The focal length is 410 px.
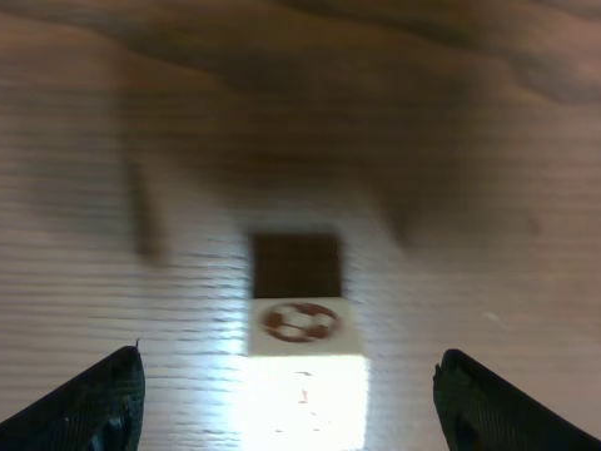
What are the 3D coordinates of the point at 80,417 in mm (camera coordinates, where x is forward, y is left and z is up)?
(68, 38, -33)

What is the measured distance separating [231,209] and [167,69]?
4.1 cm

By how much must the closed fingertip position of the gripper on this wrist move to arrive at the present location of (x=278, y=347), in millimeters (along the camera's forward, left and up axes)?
(2, 2, 5)

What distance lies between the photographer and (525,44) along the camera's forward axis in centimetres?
11.2

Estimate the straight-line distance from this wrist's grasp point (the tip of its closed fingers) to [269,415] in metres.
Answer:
0.01

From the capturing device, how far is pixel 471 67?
112 mm

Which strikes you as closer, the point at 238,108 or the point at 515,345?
the point at 238,108

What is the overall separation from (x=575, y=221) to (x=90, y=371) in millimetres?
139

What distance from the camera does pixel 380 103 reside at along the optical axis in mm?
113

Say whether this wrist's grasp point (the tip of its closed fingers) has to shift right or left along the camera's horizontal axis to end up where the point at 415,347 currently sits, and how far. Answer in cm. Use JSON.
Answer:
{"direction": "right", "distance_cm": 4.1}

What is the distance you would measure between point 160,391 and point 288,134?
92 mm

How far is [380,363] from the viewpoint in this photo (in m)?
0.14

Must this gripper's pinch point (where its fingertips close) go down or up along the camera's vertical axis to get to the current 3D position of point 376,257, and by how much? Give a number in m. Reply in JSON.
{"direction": "up", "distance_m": 0.024}

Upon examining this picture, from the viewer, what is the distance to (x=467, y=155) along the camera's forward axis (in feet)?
0.39

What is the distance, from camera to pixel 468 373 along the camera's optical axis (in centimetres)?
8.1

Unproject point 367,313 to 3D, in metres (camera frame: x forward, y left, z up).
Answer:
(0.130, -0.021, -0.028)

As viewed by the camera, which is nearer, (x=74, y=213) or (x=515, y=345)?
(x=74, y=213)

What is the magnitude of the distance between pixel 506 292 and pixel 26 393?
0.521 feet

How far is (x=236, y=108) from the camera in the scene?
110 mm

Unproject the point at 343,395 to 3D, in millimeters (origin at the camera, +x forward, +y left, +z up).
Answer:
(97, -10, -41)

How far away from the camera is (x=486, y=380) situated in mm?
77

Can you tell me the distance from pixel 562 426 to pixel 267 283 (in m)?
0.08

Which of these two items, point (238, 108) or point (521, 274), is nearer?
point (238, 108)

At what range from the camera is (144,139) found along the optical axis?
11.1 centimetres

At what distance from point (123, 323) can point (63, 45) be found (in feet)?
0.26
